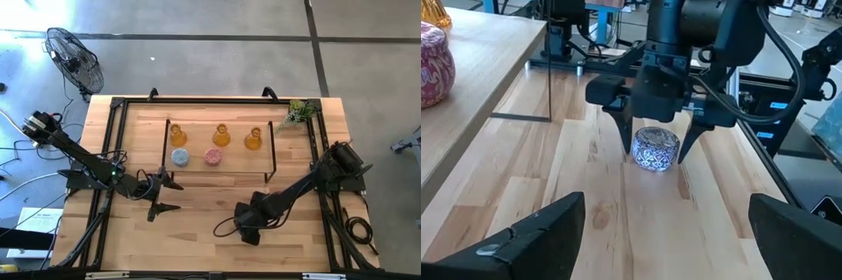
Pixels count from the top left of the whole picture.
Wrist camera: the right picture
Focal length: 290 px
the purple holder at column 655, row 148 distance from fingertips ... 0.263 m.
